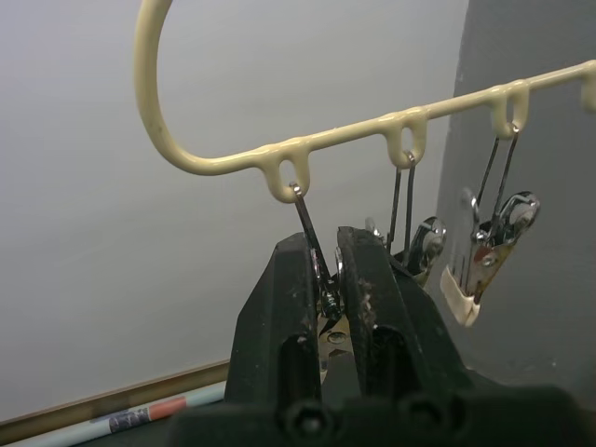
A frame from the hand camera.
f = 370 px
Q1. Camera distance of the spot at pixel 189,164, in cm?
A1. Around 11.0 cm.

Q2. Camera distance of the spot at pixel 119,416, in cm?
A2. Around 88.9 cm.

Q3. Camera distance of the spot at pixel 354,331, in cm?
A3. Around 7.3 cm.

